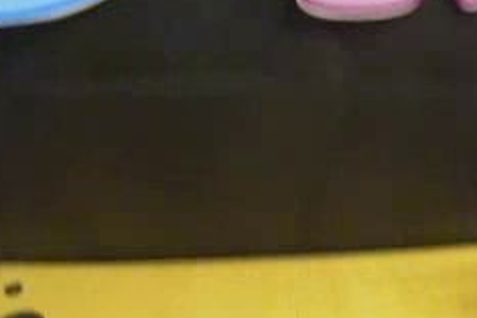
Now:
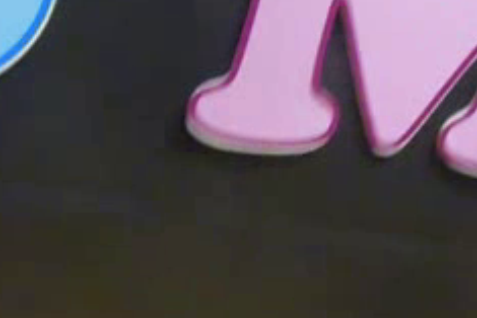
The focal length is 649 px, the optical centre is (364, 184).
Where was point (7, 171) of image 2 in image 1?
[143, 67]
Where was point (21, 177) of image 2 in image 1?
[156, 70]
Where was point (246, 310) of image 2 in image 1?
[370, 173]
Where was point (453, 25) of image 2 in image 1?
out of view
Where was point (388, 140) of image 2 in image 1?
out of view
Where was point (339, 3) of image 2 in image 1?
out of view
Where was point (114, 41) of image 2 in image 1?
out of view
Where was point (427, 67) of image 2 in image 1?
out of view
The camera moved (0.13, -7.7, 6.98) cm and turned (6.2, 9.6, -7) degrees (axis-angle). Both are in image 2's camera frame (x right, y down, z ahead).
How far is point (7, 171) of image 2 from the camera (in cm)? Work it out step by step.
Same point in image 1: (143, 67)
Lens distortion: too large to triangulate
Depth by eye ≈ 44.1 cm
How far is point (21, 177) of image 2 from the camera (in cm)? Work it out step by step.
Same point in image 1: (156, 70)
Lens distortion: too large to triangulate
Depth by eye ≈ 44.7 cm
